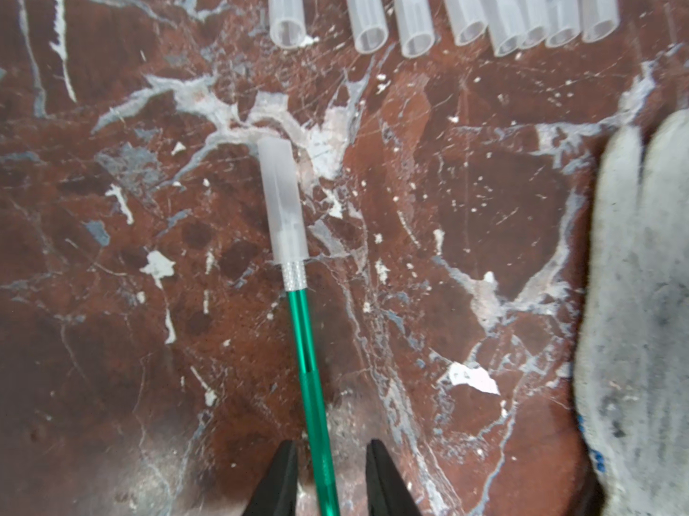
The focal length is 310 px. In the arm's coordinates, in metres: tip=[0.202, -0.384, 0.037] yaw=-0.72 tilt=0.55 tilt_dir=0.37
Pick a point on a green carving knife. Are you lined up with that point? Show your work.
Green carving knife: at (306, 349)
Where the gripper would land: (316, 428)
Gap right in the picture ≈ -0.004 m
Gap up in the picture ≈ 0.027 m
Picture right, in the arm's axes = (cos(yaw), sin(yaw)) = (cos(-0.72), sin(-0.72)) = (0.752, -0.659)
Picture up, in the arm's axes = (-sin(yaw), cos(yaw)) = (0.659, 0.752)
Move = gap right × picture right + gap up × picture up = -0.004 × (0.752, -0.659) + 0.027 × (0.659, 0.752) = (0.015, 0.023) m
Goal = tip + move = (0.202, -0.384) + (0.015, 0.023) = (0.217, -0.361) m
Length of the move = √(0.015² + 0.023²) = 0.027 m
Lined up (within 0.02 m)? 0.027 ≥ 0.02, so no
